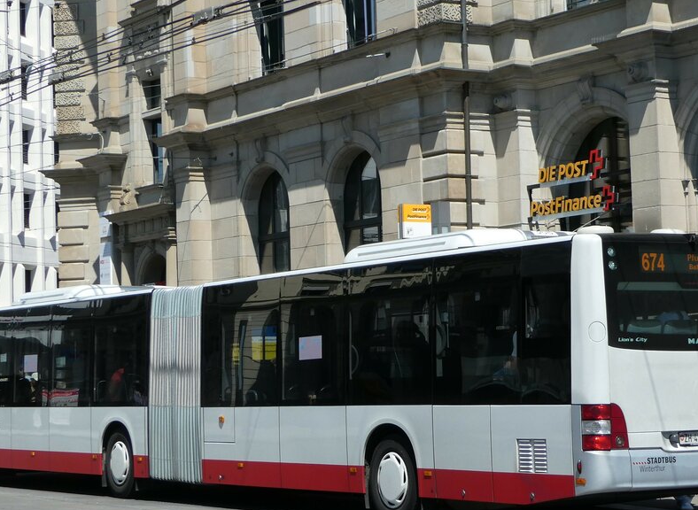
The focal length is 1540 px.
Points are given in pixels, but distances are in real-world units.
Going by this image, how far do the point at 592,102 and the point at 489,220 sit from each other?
315cm

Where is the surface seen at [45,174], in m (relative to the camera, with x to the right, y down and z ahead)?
(-8.44, -2.23, 42.93)

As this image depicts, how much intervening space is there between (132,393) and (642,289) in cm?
940

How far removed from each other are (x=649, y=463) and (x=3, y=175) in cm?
6459

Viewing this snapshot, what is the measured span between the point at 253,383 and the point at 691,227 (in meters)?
10.3

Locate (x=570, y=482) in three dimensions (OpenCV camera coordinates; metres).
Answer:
(1.98, 2.03, 13.75)

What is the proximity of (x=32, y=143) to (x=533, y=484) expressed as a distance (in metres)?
66.9

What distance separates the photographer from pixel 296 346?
17.8 meters

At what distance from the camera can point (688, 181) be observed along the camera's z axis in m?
26.0

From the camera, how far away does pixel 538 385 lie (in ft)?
46.6

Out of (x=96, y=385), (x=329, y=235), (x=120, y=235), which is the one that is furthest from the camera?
(x=120, y=235)

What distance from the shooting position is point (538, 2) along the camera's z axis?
1139 inches

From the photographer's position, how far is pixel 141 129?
40358 millimetres

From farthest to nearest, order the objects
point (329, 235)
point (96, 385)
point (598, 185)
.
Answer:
point (329, 235)
point (598, 185)
point (96, 385)

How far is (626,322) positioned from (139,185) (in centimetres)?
2792

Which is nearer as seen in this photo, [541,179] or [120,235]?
[541,179]

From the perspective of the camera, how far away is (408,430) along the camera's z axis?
1592 centimetres

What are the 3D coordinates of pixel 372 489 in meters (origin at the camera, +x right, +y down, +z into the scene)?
(0.25, 2.51, 16.54)

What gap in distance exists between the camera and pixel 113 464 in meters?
21.6

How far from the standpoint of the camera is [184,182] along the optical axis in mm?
37171

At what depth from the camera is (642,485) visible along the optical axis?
1366 cm

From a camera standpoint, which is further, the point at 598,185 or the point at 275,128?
the point at 275,128

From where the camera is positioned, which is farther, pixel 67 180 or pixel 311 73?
pixel 67 180
